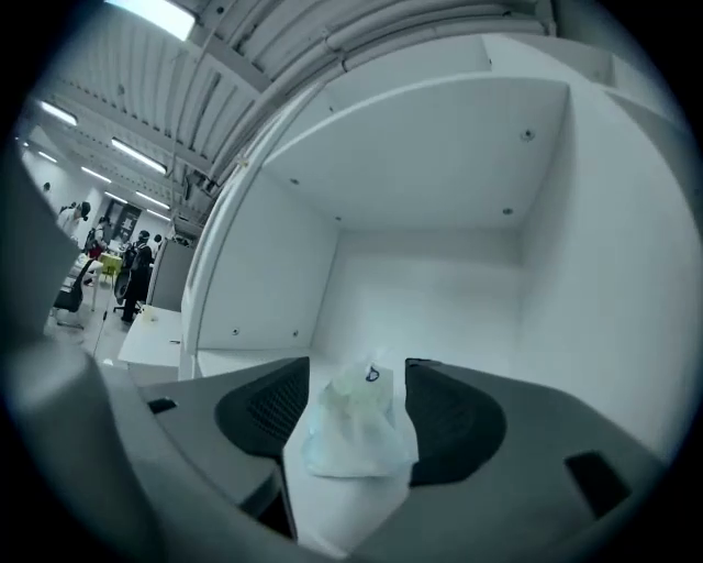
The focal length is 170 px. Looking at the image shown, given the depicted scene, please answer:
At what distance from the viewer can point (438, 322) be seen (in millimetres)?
250

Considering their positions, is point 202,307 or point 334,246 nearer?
point 202,307

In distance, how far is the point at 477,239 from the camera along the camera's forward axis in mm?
246

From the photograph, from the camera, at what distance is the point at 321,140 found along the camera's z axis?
0.557 feet

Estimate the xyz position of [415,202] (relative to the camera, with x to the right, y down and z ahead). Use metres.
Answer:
(0.103, -0.126, 0.247)

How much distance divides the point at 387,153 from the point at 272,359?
0.355 meters

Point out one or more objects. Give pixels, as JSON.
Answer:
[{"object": "pack", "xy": [357, 430]}]

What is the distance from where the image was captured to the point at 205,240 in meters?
0.338

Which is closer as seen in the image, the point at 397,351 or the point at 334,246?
the point at 397,351

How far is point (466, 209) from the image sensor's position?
0.222 metres

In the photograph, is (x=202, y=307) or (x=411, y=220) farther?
(x=411, y=220)

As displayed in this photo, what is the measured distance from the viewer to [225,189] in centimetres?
33.5

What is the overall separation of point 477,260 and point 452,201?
10.6 cm

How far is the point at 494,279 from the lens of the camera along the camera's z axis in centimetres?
21.7

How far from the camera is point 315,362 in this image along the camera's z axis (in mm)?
308

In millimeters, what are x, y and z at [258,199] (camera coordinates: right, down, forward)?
(-158, -135, 241)

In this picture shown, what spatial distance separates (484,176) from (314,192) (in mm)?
272

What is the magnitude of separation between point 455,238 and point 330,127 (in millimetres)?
262
